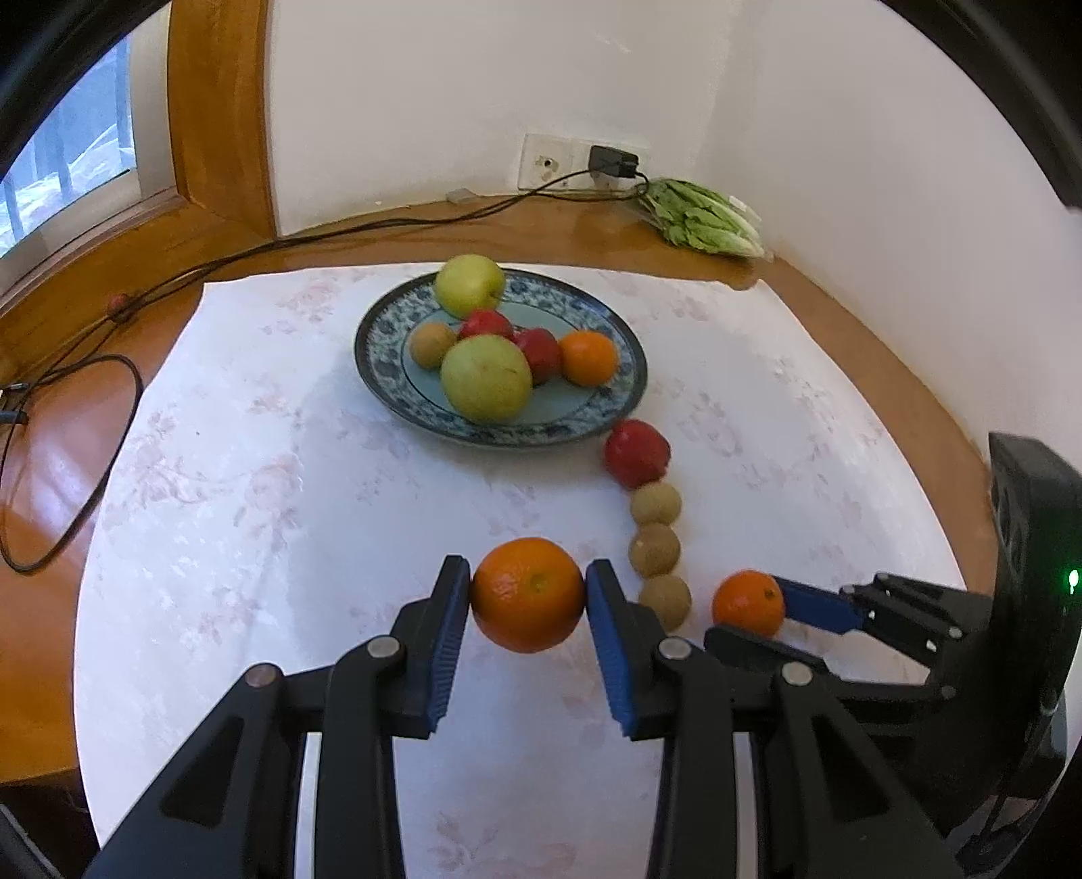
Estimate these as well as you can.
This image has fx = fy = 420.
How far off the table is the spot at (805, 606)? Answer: 1.0 inches.
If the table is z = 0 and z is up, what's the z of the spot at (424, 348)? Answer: 0.8 inches.
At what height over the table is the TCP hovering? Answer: 1.6 inches.
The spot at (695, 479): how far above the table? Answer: 0.0 inches.
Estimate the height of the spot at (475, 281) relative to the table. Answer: 1.5 inches.
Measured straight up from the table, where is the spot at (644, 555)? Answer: 0.7 inches.
